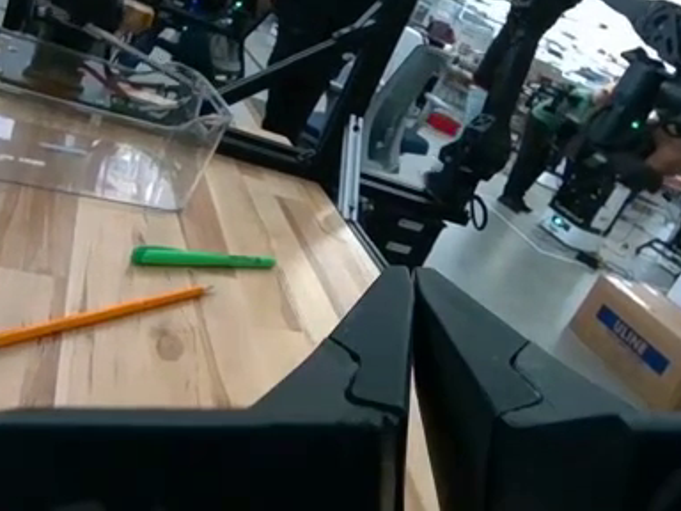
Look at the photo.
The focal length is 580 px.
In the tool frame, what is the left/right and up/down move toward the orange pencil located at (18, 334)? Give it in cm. 21.1cm to the left and 13.1cm down.
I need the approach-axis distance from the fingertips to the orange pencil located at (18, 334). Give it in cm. 18.3cm.
